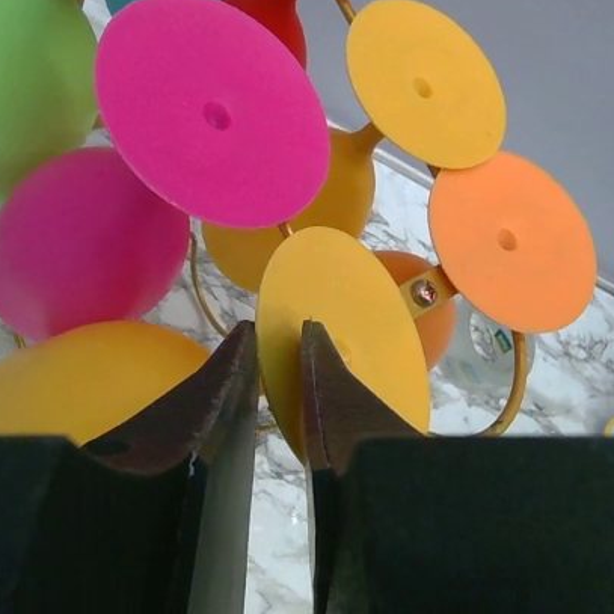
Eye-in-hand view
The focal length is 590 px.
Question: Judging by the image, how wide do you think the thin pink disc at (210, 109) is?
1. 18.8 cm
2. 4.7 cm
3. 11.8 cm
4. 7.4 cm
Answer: 4. 7.4 cm

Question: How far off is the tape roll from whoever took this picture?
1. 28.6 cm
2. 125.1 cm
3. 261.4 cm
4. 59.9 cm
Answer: 4. 59.9 cm

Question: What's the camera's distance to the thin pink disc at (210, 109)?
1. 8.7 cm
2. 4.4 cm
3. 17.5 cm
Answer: 3. 17.5 cm

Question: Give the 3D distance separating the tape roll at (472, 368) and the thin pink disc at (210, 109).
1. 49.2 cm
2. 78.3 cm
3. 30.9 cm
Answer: 1. 49.2 cm

